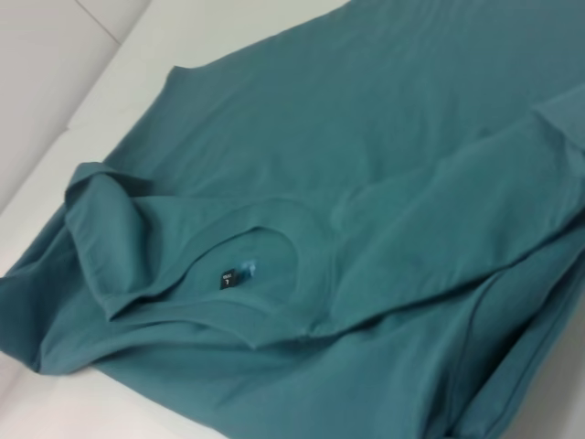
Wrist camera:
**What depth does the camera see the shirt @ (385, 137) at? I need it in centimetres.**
37.2

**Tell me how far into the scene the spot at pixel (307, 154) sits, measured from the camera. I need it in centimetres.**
41.6

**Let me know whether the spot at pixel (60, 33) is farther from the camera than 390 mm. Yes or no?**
yes

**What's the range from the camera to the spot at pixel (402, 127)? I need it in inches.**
14.4

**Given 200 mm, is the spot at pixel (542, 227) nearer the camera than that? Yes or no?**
no

